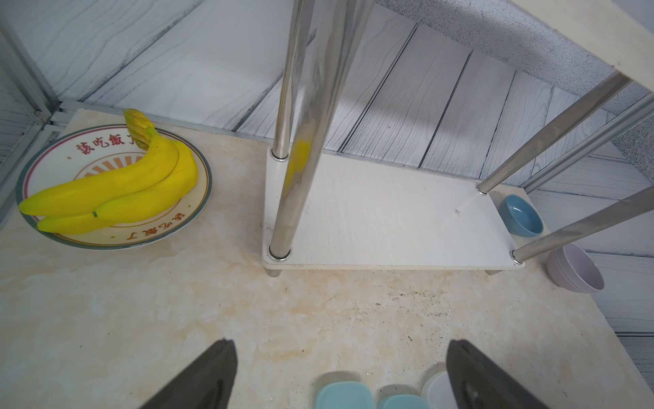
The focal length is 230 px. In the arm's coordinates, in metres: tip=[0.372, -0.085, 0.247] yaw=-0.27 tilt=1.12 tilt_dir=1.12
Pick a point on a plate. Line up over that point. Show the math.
Plate: at (96, 149)
Where the gripper would land: (267, 376)
Offset right in the picture ≈ -0.279 m
Offset up in the picture ≈ 0.247 m
Picture right, in the arm's axes = (cos(yaw), sin(yaw)) = (cos(-0.27), sin(-0.27)) = (0.964, -0.267)
Picture up, in the arm's axes = (-sin(yaw), cos(yaw)) = (0.267, 0.964)
Move = offset right × picture right + offset up × picture up = -0.279 × (0.964, -0.267) + 0.247 × (0.267, 0.964) = (-0.203, 0.313) m
Target = tip + move = (0.372, -0.085) + (-0.203, 0.313) = (0.169, 0.228) m
Distance to move = √((-0.203)² + 0.313²) = 0.373 m
Lined up before moving (within 0.02 m)? 0.373 ≥ 0.02, so no
